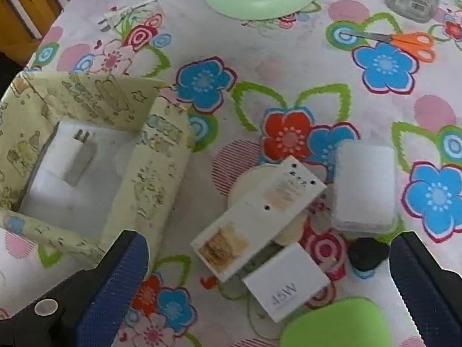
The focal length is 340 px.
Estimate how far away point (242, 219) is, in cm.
28.4
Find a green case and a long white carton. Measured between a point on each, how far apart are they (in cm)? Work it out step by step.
Green case: at (335, 342), depth ≈ 24.9 cm
Long white carton: at (259, 216), depth ≈ 28.4 cm
Difference across the image ≈ 12.2 cm
Depth difference = 28.4 - 24.9 = 3.5 cm
Distance = √(difference across the image² + depth difference²) = √(12.2² + 3.5²) = 12.7 cm
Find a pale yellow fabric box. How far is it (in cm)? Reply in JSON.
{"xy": [153, 175], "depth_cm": 26.3}
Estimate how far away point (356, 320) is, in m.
0.26
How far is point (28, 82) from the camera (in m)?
0.31
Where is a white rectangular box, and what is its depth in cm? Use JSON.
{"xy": [364, 185], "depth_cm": 29.3}
